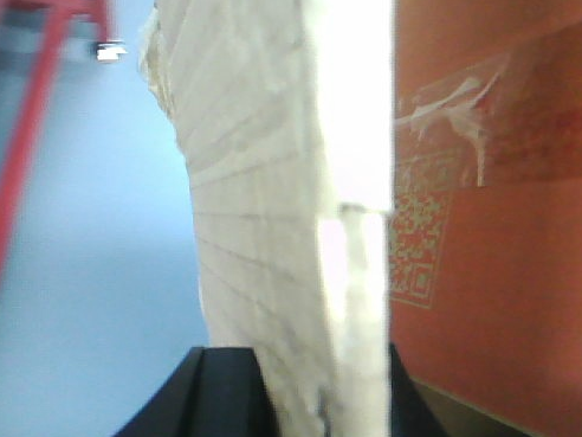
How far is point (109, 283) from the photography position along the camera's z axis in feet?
4.096

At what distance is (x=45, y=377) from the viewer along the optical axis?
1.137 meters

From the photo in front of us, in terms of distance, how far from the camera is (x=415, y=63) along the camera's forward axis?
0.269m

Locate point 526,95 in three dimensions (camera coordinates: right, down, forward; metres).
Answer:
(0.078, -0.041, 0.196)

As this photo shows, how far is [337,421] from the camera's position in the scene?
7.6 centimetres

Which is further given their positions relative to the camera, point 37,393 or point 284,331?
point 37,393

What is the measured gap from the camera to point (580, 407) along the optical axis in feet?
0.544

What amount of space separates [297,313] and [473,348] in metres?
0.137

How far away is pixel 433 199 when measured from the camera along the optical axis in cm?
24.4

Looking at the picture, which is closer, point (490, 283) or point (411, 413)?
point (411, 413)

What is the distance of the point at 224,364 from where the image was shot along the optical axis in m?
0.103

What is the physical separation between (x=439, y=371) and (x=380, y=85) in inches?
7.12

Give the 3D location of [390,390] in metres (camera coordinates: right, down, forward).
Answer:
(0.015, 0.026, 0.090)

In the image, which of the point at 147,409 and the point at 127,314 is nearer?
the point at 147,409

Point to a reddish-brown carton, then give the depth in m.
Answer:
[532, 256], 0.185 m

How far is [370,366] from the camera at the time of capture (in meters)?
0.078

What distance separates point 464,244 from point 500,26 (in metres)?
0.079

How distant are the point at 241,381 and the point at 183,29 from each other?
0.382 ft
